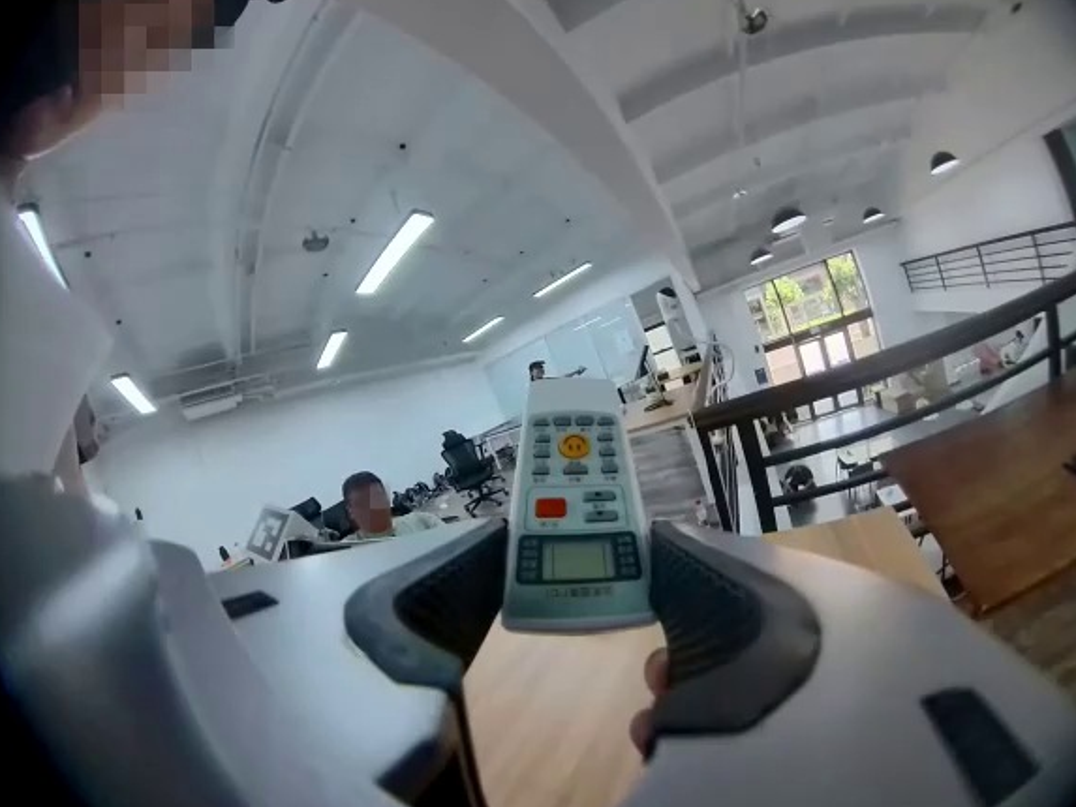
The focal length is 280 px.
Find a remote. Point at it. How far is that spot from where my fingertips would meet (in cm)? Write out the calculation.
Where the fingertips would meet: pixel (563, 520), depth ≈ 10.7 cm
Remote: pixel (577, 498), depth ≈ 10.7 cm
Forward = object depth − fingertip depth = 10.7 − 10.7 = 0.0 cm
Right of the fingertips ≈ 0.6 cm
Down from the fingertips ≈ -1.0 cm
Straight-line distance = √(forward² + right² + down²) = √(0.0² + 0.6² + (-1.0)²) = 1.2 cm
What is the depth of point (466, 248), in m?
3.943
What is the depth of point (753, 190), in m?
4.029
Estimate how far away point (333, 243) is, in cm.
238.7
